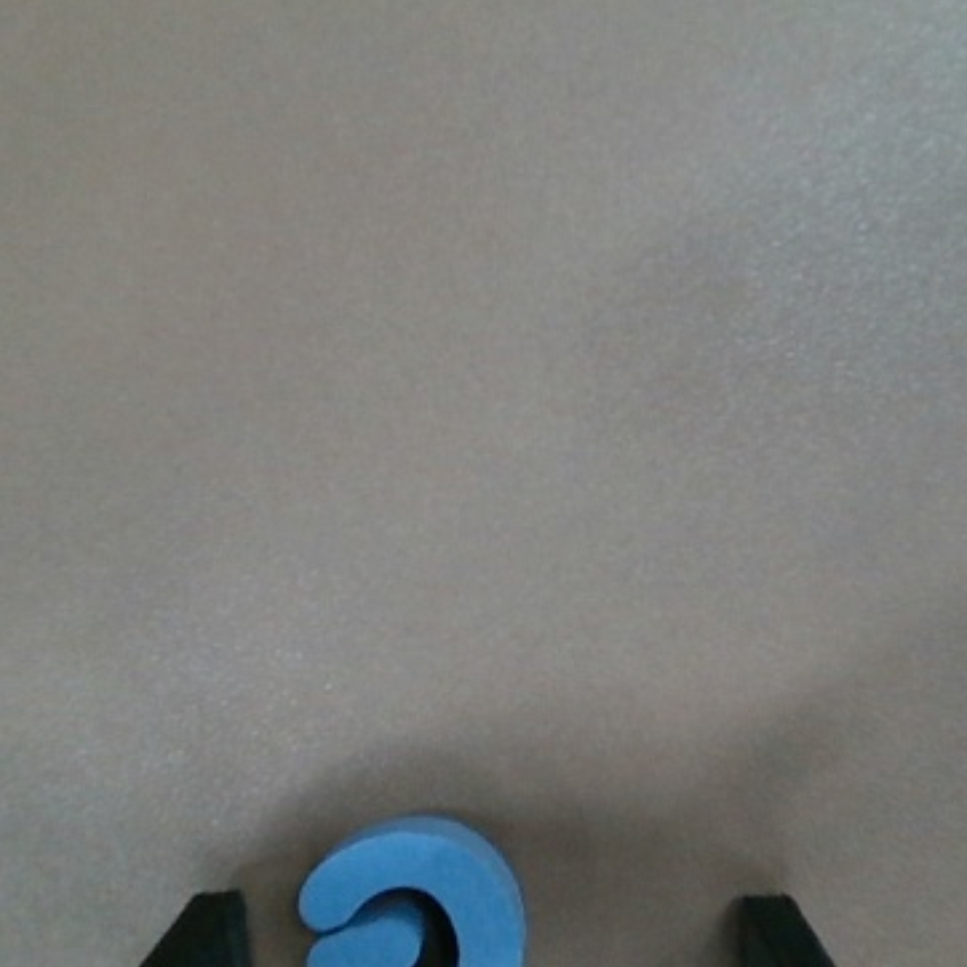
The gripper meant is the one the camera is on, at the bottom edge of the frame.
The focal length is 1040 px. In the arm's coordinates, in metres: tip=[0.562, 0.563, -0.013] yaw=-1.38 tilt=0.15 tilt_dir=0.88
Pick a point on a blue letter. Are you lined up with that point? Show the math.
Blue letter: at (412, 936)
Where the gripper would land: (493, 922)
Offset right in the picture ~ -0.008 m
Offset up in the picture ~ 0.006 m
Picture right, in the arm's axes = (cos(yaw), sin(yaw)) = (cos(-1.38), sin(-1.38)) = (0.190, -0.982)
Picture up, in the arm's axes = (-sin(yaw), cos(yaw)) = (0.982, 0.190)
Move = offset right * picture right + offset up * picture up = -0.008 * (0.190, -0.982) + 0.006 * (0.982, 0.190) = (0.004, 0.009) m
New position = tip + move = (0.562, 0.563) + (0.004, 0.009) = (0.566, 0.572) m
Distance to move = sqrt(0.004**2 + 0.009**2) = 0.010 m
Lined up (within 0.02 m)? 0.010 < 0.02, so yes
